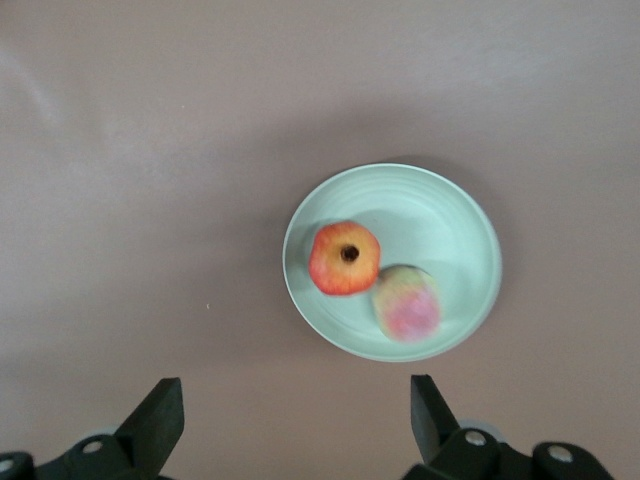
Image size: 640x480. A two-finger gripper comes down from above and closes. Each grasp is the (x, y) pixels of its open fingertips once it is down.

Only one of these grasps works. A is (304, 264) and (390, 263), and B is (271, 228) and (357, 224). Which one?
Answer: A

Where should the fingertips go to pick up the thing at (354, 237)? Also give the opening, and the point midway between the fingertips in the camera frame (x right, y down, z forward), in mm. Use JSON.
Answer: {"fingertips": [[303, 240], [387, 276]], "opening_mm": 90, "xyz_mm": [22, 16, 382]}

